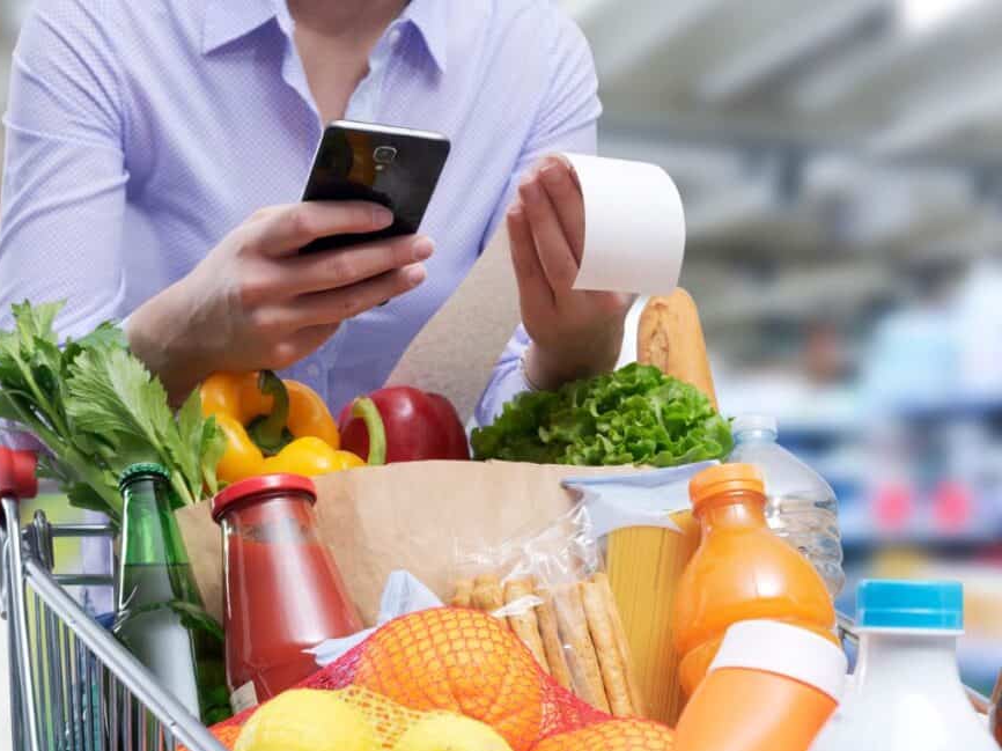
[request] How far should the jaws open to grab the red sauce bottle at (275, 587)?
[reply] 2.4 inches.
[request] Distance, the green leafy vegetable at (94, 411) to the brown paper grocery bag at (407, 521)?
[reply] 7.5 inches.
